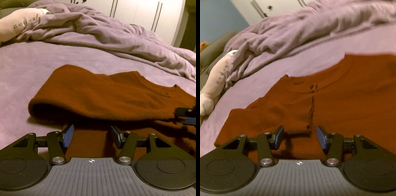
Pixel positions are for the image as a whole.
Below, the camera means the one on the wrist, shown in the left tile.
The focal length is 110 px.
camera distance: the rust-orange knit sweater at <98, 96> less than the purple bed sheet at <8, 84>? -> yes
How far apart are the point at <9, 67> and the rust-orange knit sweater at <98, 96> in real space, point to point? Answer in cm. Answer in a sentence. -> A straight line from the point at <9, 67> to the rust-orange knit sweater at <98, 96> would be 30.2cm long.
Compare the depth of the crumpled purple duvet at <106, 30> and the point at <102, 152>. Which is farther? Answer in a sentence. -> Between the crumpled purple duvet at <106, 30> and the point at <102, 152>, the greater distance from the camera belongs to the crumpled purple duvet at <106, 30>.
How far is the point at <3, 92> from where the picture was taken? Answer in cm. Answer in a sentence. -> The point at <3, 92> has a depth from the camera of 18.1cm.
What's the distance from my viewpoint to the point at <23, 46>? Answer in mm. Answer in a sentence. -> The camera sees the point at <23, 46> at a depth of 411mm.
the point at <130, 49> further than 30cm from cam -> yes
